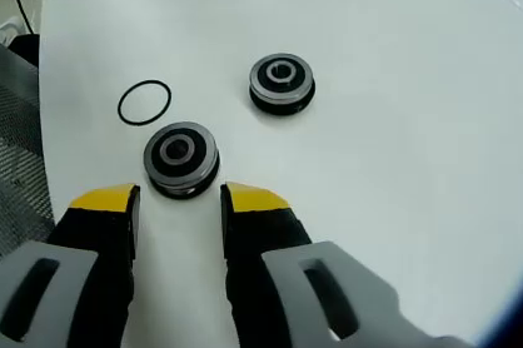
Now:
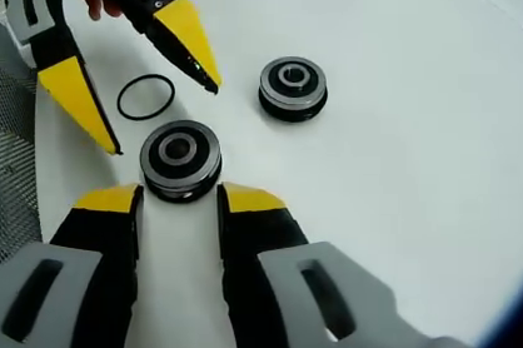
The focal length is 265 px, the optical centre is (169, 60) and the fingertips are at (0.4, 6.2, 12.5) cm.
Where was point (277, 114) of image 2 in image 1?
[267, 109]
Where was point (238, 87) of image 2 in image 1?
[229, 85]
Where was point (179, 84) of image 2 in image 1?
[174, 87]
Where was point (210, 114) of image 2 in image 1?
[204, 113]
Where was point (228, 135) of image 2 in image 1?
[222, 132]
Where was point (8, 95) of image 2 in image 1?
[11, 111]
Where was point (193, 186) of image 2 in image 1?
[194, 183]
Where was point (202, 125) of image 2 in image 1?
[199, 126]
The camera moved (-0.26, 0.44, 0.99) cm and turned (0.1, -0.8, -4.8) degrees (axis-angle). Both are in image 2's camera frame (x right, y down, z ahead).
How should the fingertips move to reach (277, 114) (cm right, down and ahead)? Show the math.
Match in image 1: (267, 109)
Lens distortion: too large to triangulate
Estimated depth ~ 14.2 cm
Right of the camera ~ 6.2 cm
Down from the camera ~ 3.1 cm
Offset = (right, down, depth) - fingertips = (6.2, 3.1, 14.2) - (0.4, 6.2, 12.5) = (5.8, -3.1, 1.7) cm
Would the fingertips close on that exact spot? no
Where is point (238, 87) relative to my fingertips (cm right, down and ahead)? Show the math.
Match in image 1: (229, 85)
Lens distortion: small
Corrected for the turn = (229, 85) rotated by (-0.1, 0.8, 4.8) degrees = (231, 91)
Shift in x = 231 - 238 = -7 px, too small to triangulate
Estimated depth ~ 17.5 cm
Right of the camera = (x - centre x) * depth / focal length = (238 - 169) * 17.5 / 265 = 4.6 cm
Down from the camera = (y - centre y) * depth / focal length = (87 - 60) * 17.5 / 265 = 1.8 cm
Offset = (right, down, depth) - fingertips = (4.6, 1.8, 17.5) - (0.4, 6.2, 12.5) = (4.2, -4.4, 5.0) cm
Would the fingertips close on that exact spot? no
